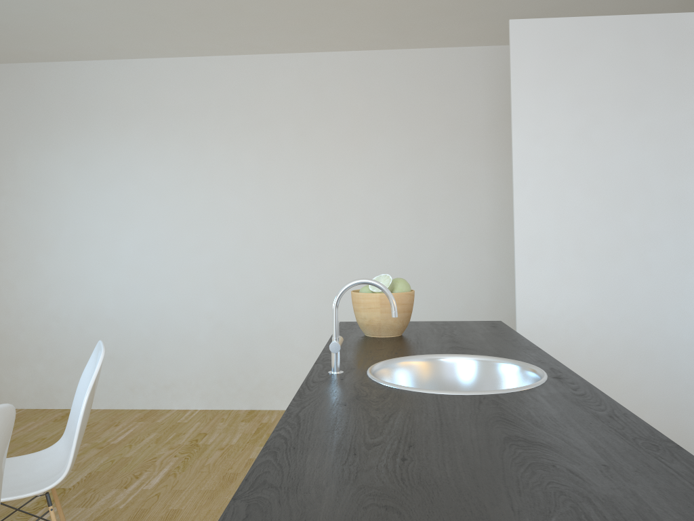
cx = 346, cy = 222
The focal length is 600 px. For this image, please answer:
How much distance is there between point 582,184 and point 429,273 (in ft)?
5.29

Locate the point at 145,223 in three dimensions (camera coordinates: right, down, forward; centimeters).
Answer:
(-156, 1, 463)

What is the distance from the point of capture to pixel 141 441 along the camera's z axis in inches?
151

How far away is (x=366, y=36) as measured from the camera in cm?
424

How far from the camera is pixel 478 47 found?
4494 mm

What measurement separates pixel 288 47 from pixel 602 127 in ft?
7.75

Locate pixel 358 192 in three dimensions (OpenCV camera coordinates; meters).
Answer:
(0.09, -0.23, 4.52)

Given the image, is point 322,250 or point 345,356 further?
point 322,250

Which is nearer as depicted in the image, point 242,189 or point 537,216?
point 537,216

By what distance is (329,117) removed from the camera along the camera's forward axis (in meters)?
4.55

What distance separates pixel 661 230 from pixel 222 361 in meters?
3.12

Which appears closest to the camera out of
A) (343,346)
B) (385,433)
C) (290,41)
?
(385,433)

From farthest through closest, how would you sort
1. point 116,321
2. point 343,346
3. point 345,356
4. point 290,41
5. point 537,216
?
point 116,321 > point 290,41 > point 537,216 > point 343,346 > point 345,356

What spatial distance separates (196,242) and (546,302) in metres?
2.66

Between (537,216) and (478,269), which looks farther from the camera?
(478,269)

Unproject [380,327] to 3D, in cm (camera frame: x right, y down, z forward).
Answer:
(10, 32, 186)

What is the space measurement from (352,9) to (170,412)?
3.15 meters

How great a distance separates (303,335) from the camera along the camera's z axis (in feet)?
14.8

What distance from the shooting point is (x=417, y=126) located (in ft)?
14.8

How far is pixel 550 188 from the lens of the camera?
10.1ft

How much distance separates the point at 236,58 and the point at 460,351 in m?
3.60

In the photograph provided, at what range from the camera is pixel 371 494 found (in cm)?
71

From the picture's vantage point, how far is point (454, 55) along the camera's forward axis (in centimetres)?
451
